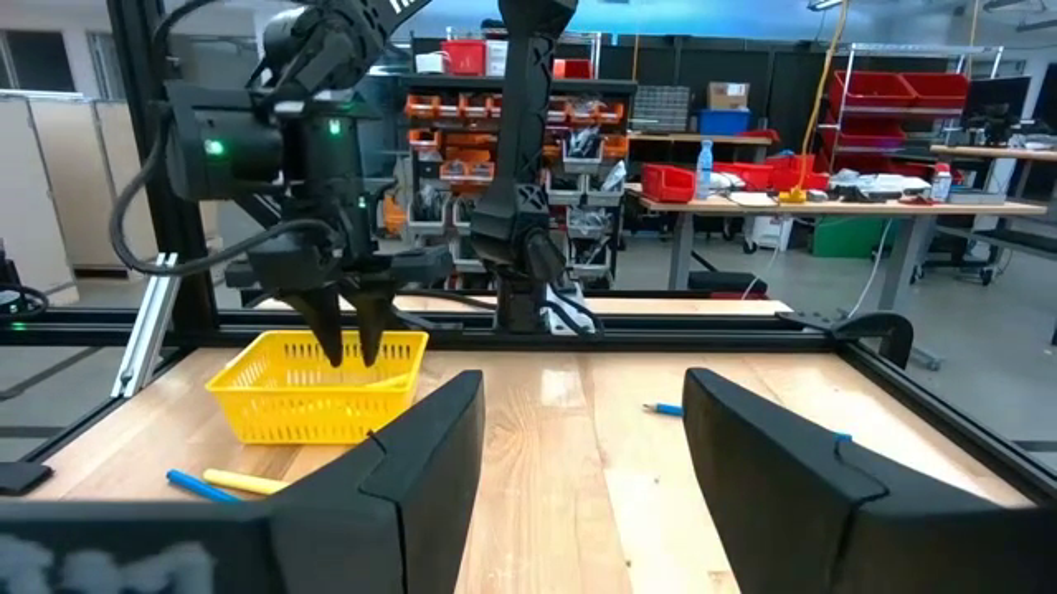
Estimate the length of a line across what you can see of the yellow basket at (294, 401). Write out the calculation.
True size ≈ 15.3 cm
Edge pixels: (207, 387), (415, 387)
Size in pixels = 415 − 207 = 208 px
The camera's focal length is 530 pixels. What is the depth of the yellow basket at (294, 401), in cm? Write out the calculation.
Depth = focal length × true size ÷ size in pixels = 530 × 15.3 ÷ 208 = 39.0 cm
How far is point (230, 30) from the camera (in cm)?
465.1
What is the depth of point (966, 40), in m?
4.45
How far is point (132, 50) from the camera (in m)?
0.48
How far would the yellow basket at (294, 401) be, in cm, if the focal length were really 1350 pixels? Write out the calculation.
Depth = focal length × true size ÷ size in pixels = 1350 × 15.3 ÷ 208 = 99.3 cm
